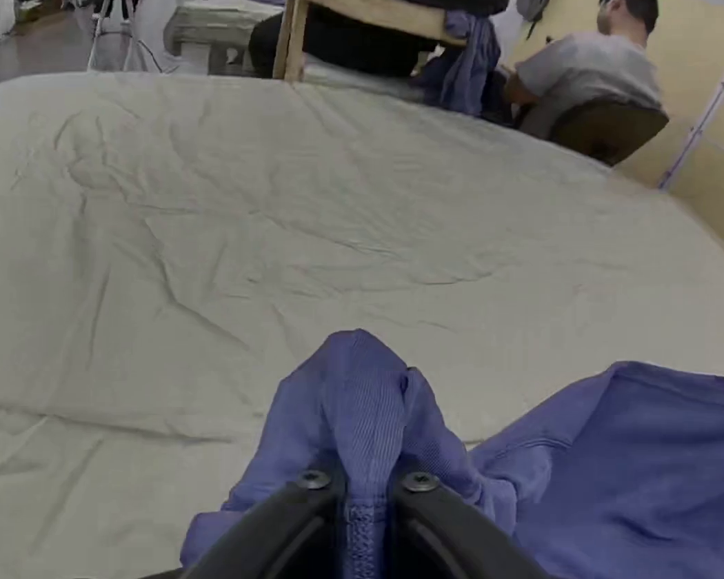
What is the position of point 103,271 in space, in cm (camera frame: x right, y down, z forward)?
(-21.5, -1.5, 28.2)

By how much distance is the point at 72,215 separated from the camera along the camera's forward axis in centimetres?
31.4

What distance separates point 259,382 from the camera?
25.6 centimetres

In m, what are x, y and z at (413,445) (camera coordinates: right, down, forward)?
(0.014, 0.044, 0.104)

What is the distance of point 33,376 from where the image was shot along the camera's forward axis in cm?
20.5

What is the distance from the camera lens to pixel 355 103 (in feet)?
2.27

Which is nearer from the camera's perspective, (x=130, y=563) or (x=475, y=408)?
(x=130, y=563)

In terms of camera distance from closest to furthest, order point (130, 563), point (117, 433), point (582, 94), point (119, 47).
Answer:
point (130, 563), point (117, 433), point (582, 94), point (119, 47)

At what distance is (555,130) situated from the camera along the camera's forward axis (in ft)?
3.57

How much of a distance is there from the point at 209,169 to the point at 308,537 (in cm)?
42.9

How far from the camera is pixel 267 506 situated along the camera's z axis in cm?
7.8

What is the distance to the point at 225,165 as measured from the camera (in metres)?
0.43

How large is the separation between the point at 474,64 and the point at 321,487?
1.09 meters

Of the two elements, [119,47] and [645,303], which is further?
[119,47]

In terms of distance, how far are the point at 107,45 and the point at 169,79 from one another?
85.8cm

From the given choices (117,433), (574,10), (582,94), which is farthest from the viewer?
(574,10)

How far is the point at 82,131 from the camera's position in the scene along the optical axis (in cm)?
42.3

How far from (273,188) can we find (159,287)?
0.602 feet

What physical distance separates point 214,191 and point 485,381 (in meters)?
0.32

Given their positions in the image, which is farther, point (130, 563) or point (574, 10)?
point (574, 10)

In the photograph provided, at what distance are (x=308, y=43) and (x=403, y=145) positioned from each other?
0.66 meters

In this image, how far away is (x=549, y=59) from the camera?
91.3 centimetres

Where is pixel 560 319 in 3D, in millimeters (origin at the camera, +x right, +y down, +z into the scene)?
(211, 32, 382)
